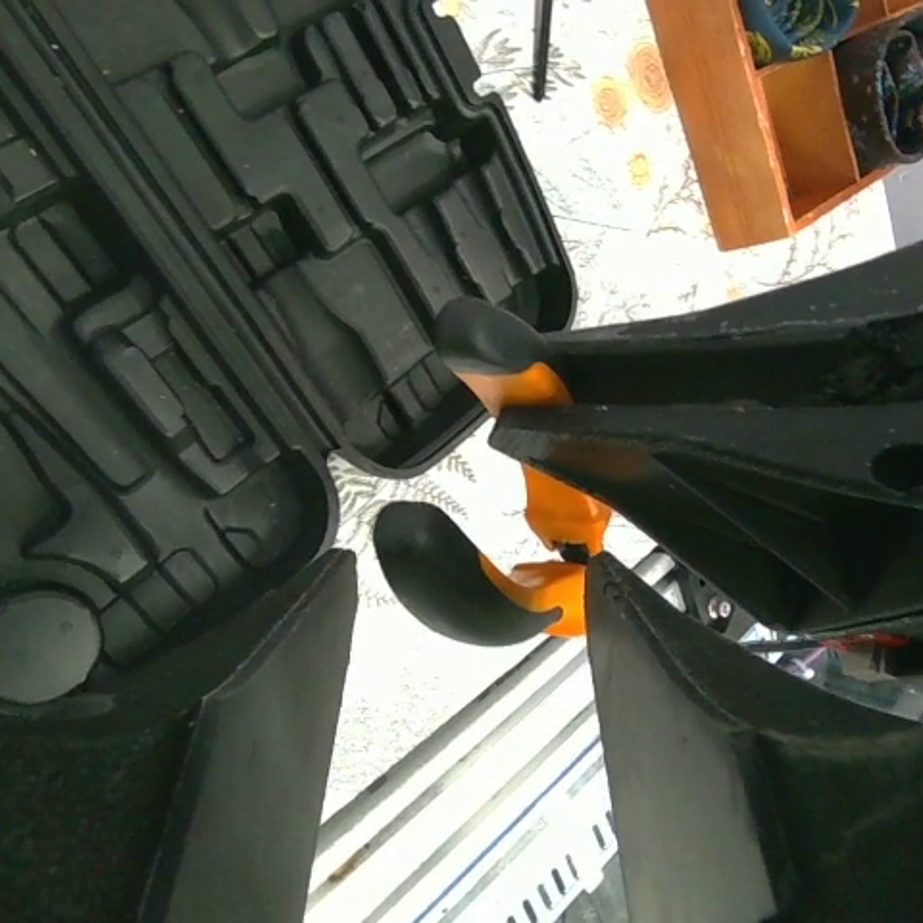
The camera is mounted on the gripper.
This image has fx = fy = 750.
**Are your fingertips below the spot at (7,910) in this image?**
no

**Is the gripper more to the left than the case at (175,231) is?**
no

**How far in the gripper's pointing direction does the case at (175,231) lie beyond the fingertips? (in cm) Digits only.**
13.3

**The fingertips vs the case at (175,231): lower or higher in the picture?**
lower

